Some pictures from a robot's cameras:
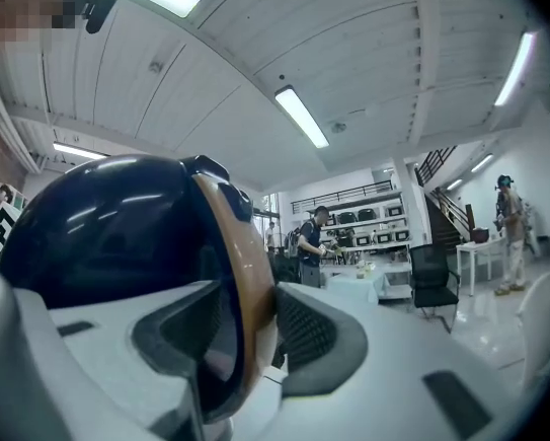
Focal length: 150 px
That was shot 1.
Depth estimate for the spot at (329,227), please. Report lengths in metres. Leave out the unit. 2.84
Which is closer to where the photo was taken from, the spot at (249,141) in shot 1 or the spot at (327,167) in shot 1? spot at (249,141) in shot 1
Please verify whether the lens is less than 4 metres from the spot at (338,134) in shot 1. yes
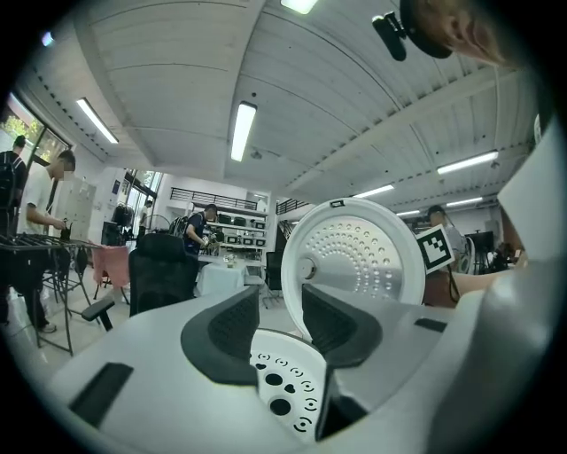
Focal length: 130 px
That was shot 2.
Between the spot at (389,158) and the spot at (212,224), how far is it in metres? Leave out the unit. 3.84
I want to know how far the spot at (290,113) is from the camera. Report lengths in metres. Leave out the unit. 1.49
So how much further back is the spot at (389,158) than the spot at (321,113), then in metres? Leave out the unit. 0.55
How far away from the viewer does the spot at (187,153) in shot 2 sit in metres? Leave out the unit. 2.28
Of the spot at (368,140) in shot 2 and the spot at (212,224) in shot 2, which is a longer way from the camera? spot at (212,224) in shot 2
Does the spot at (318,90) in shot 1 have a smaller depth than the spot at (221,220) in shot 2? yes
